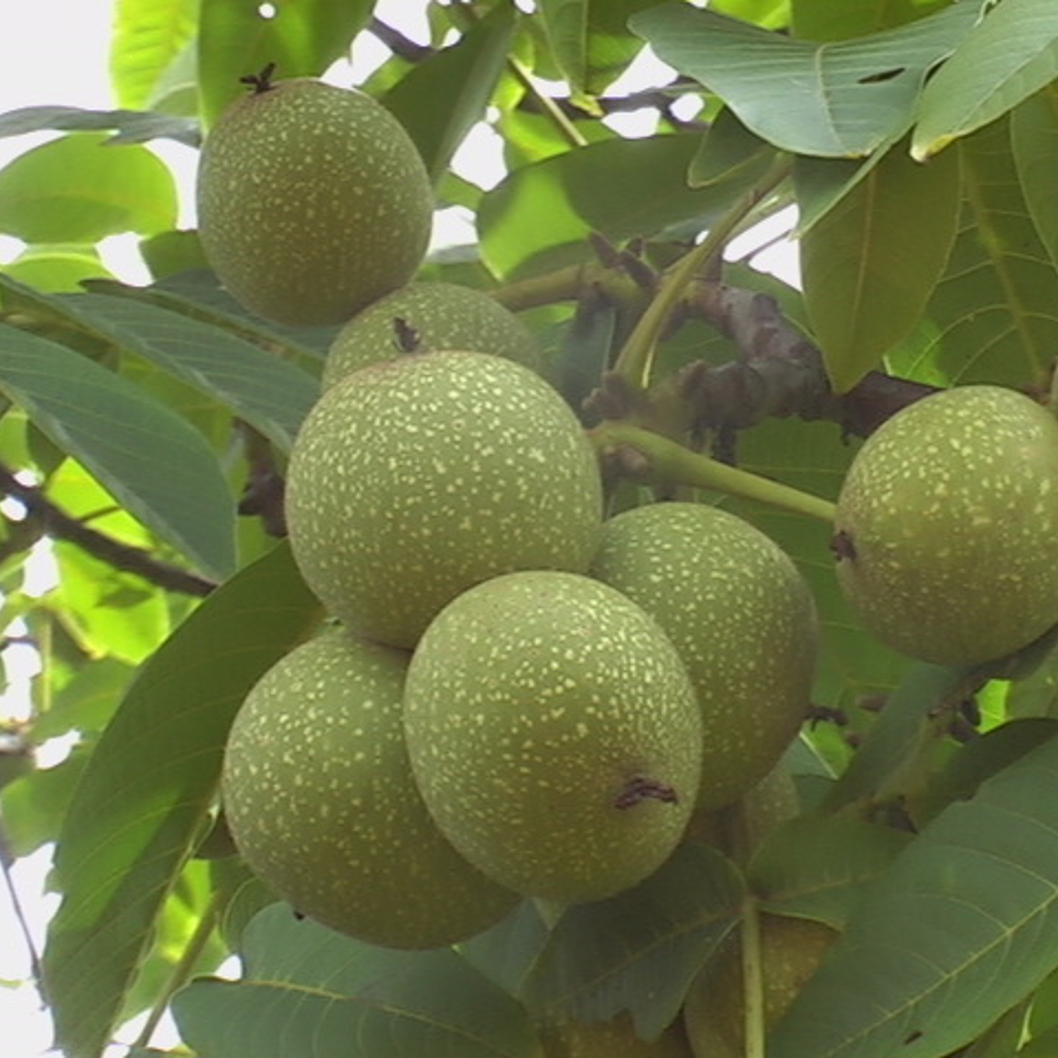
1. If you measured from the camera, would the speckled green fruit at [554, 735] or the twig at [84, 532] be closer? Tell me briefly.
The speckled green fruit.
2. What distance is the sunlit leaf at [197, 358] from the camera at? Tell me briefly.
That's 0.481 metres.
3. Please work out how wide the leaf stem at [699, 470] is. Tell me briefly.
My estimate is 0.005 metres.
